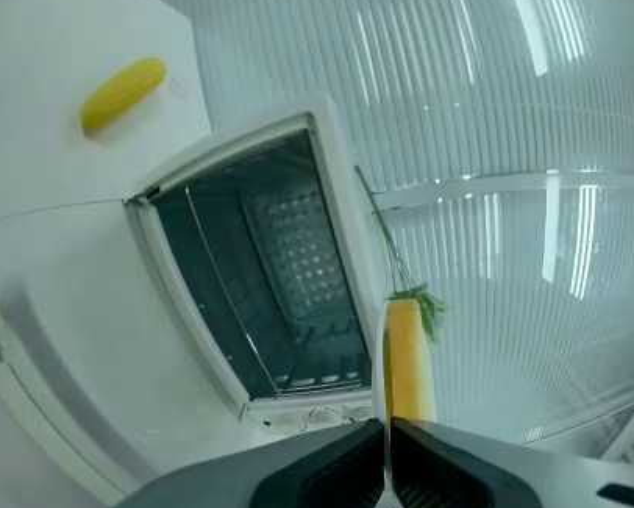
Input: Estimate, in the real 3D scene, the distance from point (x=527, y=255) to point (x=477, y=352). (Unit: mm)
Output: About 308 mm.
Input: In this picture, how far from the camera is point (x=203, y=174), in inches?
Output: I'd say 11 in.
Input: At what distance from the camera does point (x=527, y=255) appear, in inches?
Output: 17 in, roughly.
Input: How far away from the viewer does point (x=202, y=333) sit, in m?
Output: I'd say 0.33 m.
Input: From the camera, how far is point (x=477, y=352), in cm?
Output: Depth: 52 cm.
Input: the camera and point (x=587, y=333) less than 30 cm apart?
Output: No
